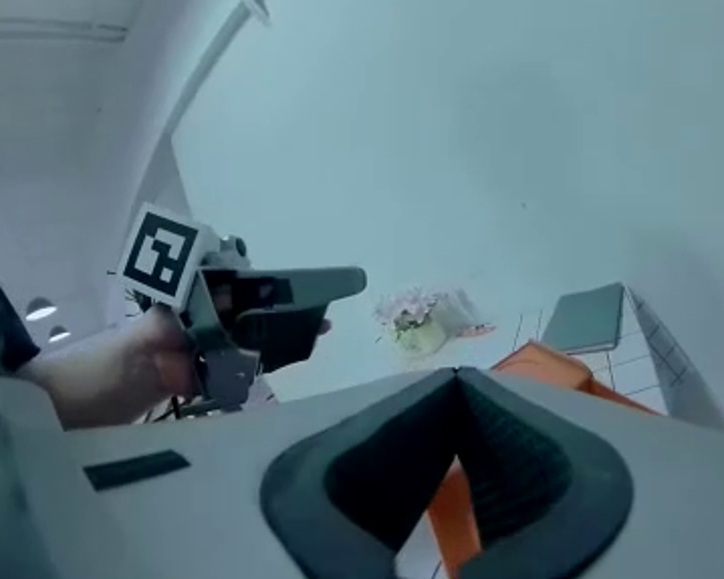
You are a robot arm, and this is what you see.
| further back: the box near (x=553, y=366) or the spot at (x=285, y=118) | spot at (x=285, y=118) |
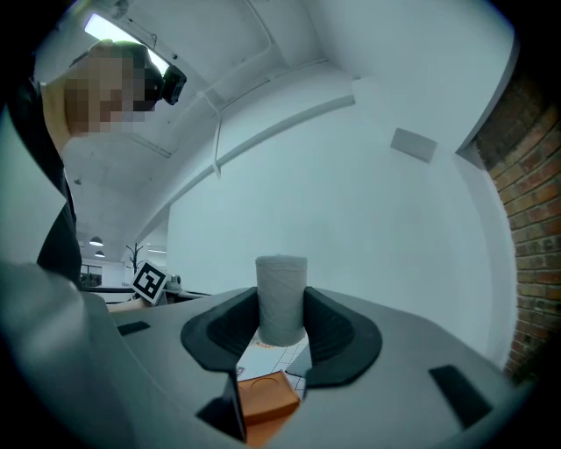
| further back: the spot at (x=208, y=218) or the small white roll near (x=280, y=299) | spot at (x=208, y=218) |
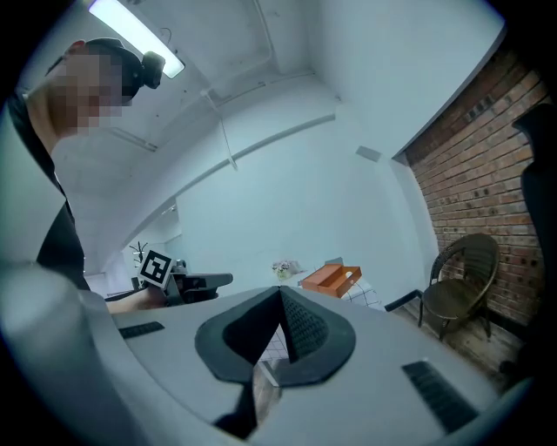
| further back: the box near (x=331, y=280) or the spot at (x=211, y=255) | spot at (x=211, y=255) |
